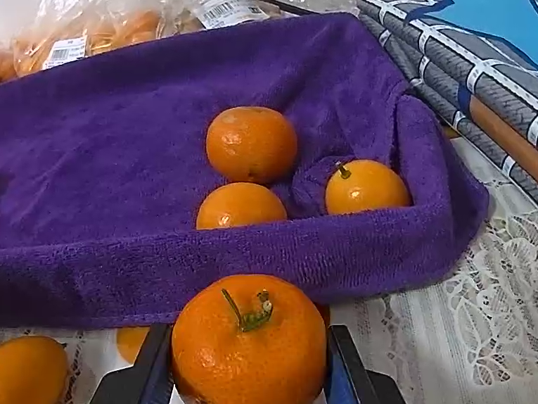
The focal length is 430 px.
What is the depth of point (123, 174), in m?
0.234
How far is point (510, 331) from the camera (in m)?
0.132
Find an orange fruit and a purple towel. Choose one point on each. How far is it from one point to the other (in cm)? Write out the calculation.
Orange fruit: at (246, 351), depth ≈ 10.1 cm
Purple towel: at (90, 151), depth ≈ 25.9 cm
Offset across the image ≈ 12.6 cm
Depth offset = 25.9 − 10.1 = 15.8 cm
Distance = √(offset across the image² + depth offset²) = √(12.6² + 15.8²) = 20.2 cm
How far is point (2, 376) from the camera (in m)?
0.126
